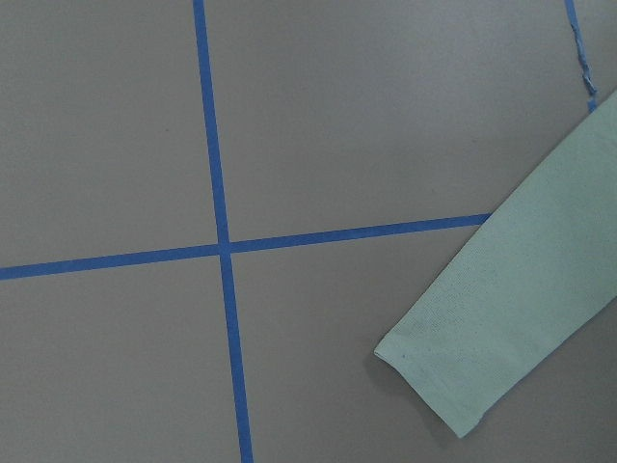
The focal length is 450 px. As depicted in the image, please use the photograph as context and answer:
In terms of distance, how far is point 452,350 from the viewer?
1.348ft

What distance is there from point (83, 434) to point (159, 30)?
14.14 inches

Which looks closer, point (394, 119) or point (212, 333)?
point (212, 333)

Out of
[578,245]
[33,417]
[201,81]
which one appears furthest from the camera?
[578,245]

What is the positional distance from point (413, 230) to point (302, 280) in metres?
0.117

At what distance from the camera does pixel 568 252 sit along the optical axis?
446 mm

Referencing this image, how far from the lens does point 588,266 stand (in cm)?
44.7

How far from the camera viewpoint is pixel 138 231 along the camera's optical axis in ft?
1.278

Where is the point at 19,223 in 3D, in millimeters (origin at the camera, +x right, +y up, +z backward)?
(-243, 9, -376)

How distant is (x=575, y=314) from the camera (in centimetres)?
43.8

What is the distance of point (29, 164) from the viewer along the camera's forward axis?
1.260ft

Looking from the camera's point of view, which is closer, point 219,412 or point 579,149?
point 219,412

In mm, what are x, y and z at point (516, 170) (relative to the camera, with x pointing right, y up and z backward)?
(209, 65, -453)

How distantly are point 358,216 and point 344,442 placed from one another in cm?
20.1

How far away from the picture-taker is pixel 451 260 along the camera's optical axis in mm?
428

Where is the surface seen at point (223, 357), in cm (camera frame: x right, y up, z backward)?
(-7.4, -10.6, -38.5)

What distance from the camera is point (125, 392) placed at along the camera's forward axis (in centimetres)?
37.0

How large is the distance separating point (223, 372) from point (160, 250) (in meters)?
0.119

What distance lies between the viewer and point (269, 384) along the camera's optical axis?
0.388 meters

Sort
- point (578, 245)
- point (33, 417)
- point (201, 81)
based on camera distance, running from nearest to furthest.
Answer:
point (33, 417)
point (201, 81)
point (578, 245)

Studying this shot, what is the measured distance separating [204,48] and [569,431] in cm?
49.9

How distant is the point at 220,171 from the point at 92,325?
0.170 m
